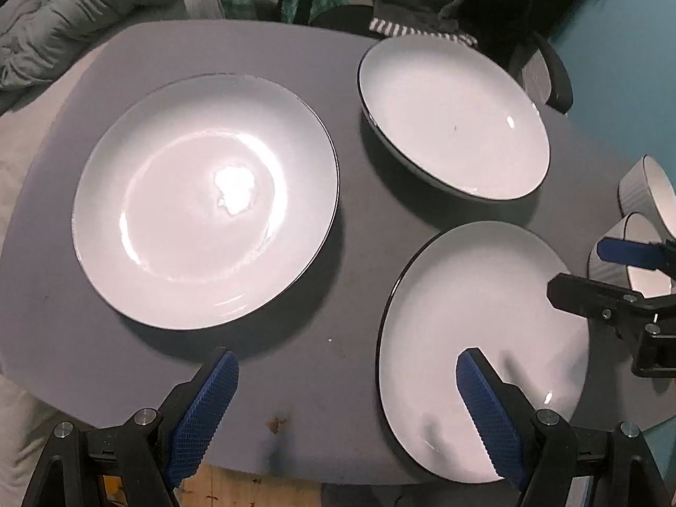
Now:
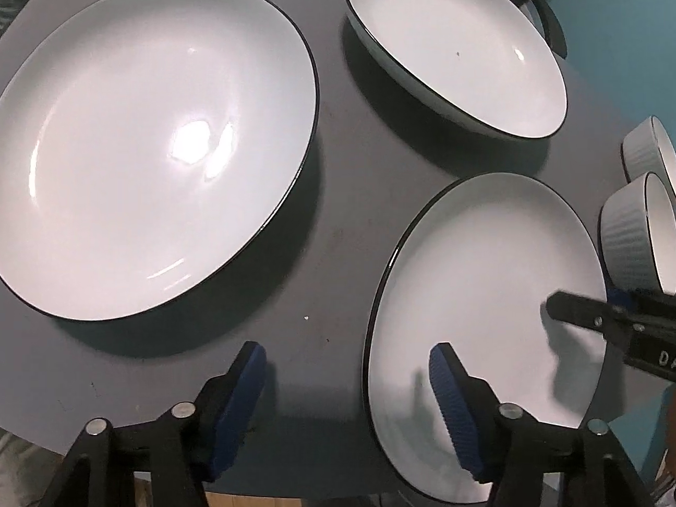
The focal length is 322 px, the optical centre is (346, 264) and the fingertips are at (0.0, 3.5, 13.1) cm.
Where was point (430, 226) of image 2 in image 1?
[426, 264]
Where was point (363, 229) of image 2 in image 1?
[375, 275]
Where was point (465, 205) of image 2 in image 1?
[457, 247]
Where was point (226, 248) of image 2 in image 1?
[273, 288]
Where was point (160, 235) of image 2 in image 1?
[222, 277]
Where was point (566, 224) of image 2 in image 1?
[549, 264]
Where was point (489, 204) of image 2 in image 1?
[480, 248]
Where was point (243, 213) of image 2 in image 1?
[284, 262]
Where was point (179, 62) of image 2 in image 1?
[231, 144]
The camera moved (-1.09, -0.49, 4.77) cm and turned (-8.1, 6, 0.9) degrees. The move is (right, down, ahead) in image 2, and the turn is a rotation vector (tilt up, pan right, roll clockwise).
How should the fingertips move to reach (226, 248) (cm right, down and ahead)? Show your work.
In image 1: (273, 288)
Lens distortion: too large to triangulate
Estimated depth ≈ 11.3 cm
Right of the camera ≈ -4.5 cm
Down from the camera ≈ -0.6 cm
From the fingertips = (right, down, depth) - fingertips = (-4.5, -0.6, 11.3) - (0.0, 3.5, 13.1) = (-4.5, -4.1, -1.8) cm
Would closing now pinch that exact spot? no
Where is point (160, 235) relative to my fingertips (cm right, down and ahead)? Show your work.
In image 1: (222, 277)
Lens distortion: too large to triangulate
Estimated depth ≈ 11.4 cm
Right of the camera ≈ -7.5 cm
Down from the camera ≈ -1.2 cm
From the fingertips = (right, down, depth) - fingertips = (-7.5, -1.2, 11.4) - (0.0, 3.5, 13.1) = (-7.5, -4.7, -1.7) cm
Would closing now pinch that exact spot? no
